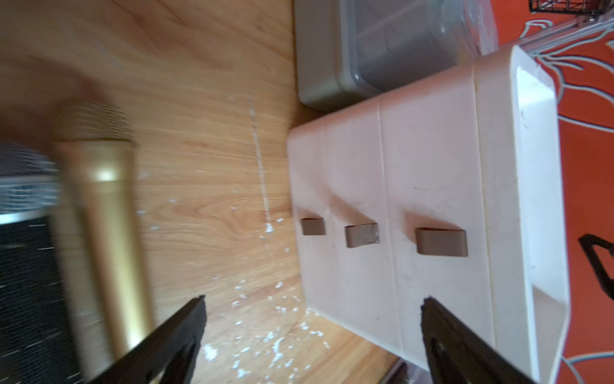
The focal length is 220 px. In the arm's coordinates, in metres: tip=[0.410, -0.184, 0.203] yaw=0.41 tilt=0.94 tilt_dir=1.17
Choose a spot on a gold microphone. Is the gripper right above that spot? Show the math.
Gold microphone: at (94, 147)
Spot straight below the gripper: (187, 254)
Gap right in the image ≈ -0.076 m
Gap up in the image ≈ 0.083 m
Image right, in the arm's axes = (cos(yaw), sin(yaw)) = (cos(0.41), sin(0.41)) = (0.917, 0.399)
Image up, in the arm's axes = (-sin(yaw), cos(yaw)) = (-0.399, 0.917)
Move = gap right · image right + gap up · image up = -0.076 · (0.917, 0.399) + 0.083 · (-0.399, 0.917) = (-0.103, 0.046) m
Goal = tip + move = (0.410, -0.184) + (-0.103, 0.046) = (0.307, -0.138) m
Length of the move = √((-0.103)² + 0.046²) = 0.113 m
Lined up (within 0.02 m)? 0.113 ≥ 0.02, so no
